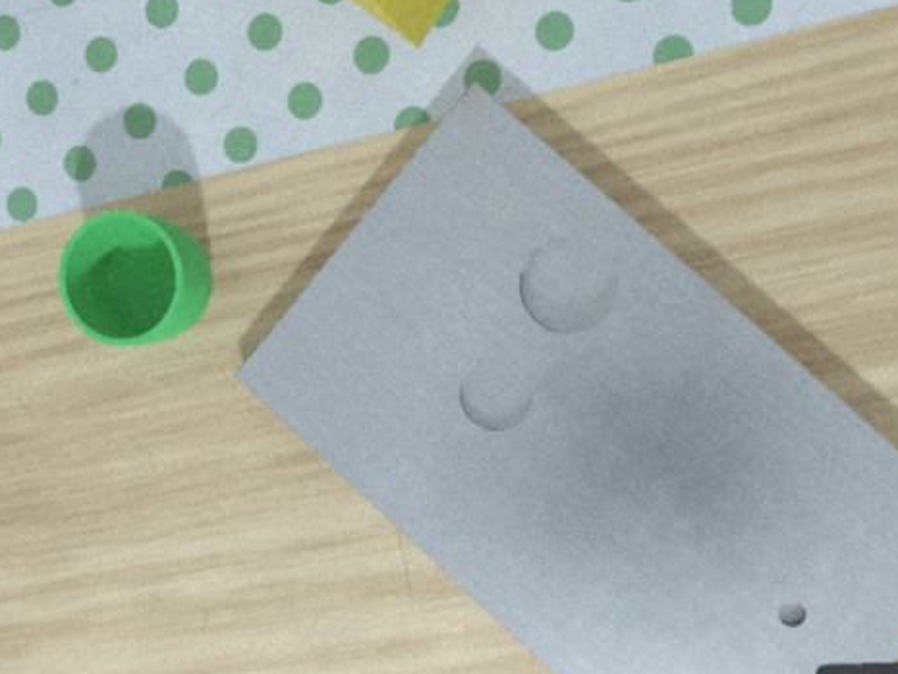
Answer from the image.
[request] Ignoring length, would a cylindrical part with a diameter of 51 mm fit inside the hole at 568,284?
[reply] No
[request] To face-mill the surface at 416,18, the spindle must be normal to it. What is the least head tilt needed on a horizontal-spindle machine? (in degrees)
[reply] 0
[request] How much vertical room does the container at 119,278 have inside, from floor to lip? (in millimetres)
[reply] 22
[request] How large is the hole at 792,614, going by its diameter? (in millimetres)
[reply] 7
